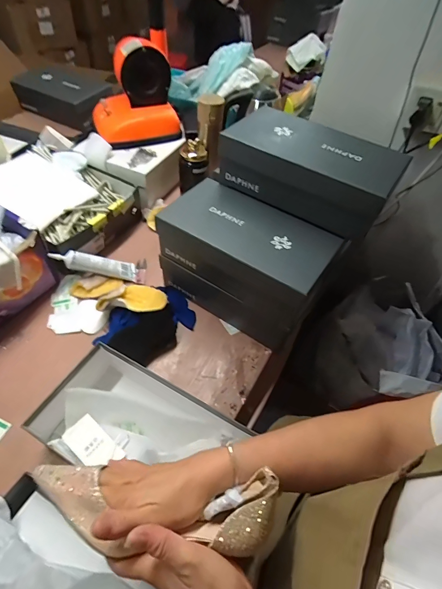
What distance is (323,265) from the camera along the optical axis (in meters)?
0.539

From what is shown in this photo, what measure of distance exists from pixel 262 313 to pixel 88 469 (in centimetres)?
35.6

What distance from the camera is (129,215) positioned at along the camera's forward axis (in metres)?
0.809

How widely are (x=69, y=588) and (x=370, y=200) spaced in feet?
2.054

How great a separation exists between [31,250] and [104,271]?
138 mm

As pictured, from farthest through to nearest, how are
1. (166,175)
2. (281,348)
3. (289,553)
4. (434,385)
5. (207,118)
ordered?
1. (166,175)
2. (207,118)
3. (434,385)
4. (281,348)
5. (289,553)

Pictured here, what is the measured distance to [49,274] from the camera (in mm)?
669

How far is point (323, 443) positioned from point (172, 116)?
840mm

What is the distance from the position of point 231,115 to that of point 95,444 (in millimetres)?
894

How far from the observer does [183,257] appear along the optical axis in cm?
61.4

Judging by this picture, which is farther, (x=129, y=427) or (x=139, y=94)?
(x=139, y=94)

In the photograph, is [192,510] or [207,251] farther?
[207,251]

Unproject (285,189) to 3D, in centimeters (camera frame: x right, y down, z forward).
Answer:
(11.1, -18.0, 56.3)

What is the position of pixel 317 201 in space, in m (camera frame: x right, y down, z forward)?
(0.160, -0.153, 0.544)

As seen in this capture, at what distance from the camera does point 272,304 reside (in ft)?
1.811

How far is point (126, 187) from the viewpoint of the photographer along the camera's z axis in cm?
80.9

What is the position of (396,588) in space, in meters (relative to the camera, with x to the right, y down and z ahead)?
(0.119, 0.199, 0.223)

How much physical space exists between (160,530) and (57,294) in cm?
54.8

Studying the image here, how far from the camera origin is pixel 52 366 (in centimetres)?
60.4

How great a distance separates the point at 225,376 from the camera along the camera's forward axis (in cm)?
60.3

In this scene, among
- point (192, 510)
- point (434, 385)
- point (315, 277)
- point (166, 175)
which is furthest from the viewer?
point (166, 175)

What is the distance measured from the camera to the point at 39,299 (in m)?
0.686

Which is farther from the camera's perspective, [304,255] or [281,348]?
[281,348]
